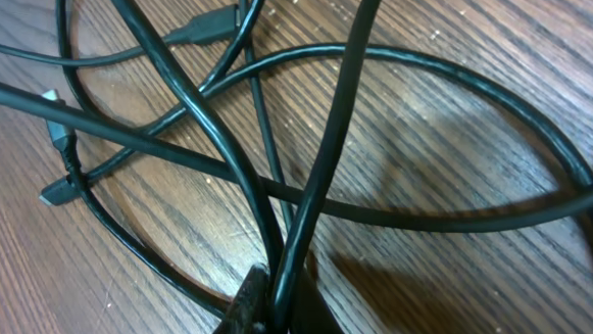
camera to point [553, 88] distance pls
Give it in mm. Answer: approximately 94 mm
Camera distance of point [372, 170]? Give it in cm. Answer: approximately 11.2 cm
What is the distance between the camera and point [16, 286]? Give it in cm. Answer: approximately 18.6 cm
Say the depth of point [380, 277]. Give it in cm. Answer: approximately 11.0 cm
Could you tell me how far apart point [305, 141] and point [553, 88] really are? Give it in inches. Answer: approximately 3.0 in
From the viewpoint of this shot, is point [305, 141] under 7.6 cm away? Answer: no
